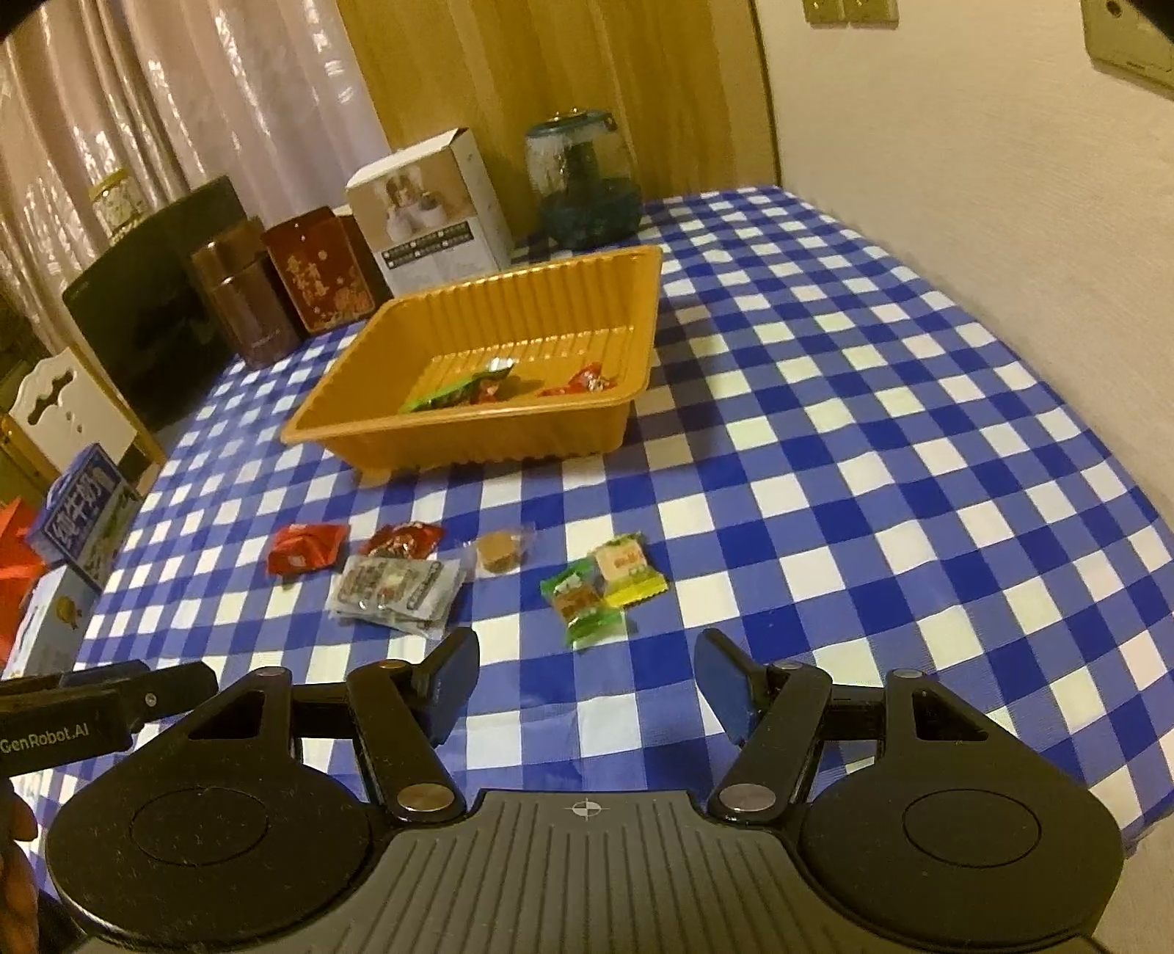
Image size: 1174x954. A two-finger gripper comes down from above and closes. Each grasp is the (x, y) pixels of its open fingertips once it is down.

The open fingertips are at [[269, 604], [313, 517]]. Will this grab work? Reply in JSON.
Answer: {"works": true}

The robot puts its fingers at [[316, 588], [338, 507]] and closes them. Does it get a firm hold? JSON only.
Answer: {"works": false, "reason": "blocked"}

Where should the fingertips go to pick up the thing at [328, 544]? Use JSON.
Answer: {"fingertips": [[299, 590], [308, 521]]}

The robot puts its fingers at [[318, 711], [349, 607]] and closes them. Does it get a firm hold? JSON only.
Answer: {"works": false, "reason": "finger_hits_object"}

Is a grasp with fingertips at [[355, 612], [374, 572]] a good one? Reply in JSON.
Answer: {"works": false, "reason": "too_narrow"}

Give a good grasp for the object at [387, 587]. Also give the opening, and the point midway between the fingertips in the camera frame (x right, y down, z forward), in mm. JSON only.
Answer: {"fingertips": [[377, 639], [412, 557]], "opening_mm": 59, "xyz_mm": [-114, 53, 312]}

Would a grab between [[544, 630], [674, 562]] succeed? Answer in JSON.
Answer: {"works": true}

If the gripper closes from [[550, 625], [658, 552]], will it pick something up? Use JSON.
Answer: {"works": true}

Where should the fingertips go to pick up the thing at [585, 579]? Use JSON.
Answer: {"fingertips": [[540, 619], [660, 555]]}

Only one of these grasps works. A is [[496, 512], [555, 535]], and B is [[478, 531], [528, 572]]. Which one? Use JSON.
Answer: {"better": "B", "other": "misses"}

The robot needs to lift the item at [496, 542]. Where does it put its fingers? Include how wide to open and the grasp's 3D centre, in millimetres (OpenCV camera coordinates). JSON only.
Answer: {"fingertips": [[470, 542], [528, 569]], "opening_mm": 47, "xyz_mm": [-51, 28, 318]}

